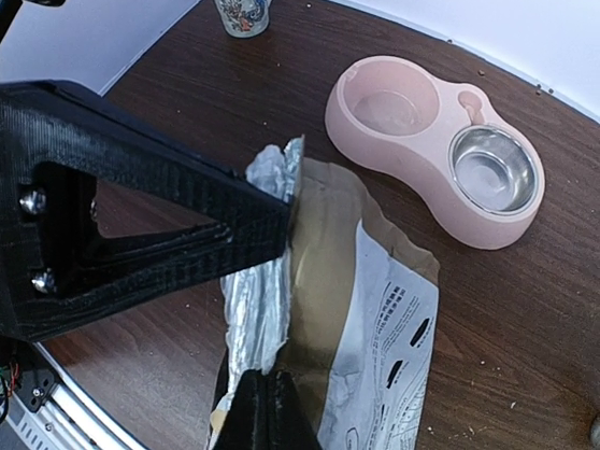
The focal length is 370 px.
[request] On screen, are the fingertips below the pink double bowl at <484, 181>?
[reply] Yes.
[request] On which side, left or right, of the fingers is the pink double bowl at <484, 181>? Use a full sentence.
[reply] Horizontally, the pink double bowl at <484, 181> is offset from the gripper to the right.
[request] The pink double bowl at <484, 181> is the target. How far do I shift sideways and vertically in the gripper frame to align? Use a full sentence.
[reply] To center the pink double bowl at <484, 181> on the tool axis, the gripper moves 27.0 centimeters right and 6.0 centimeters down.
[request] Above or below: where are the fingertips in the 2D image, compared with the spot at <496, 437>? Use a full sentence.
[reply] In the 2D image, the fingertips are above the spot at <496, 437>.
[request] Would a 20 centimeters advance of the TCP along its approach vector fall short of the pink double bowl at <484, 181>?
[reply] Yes.
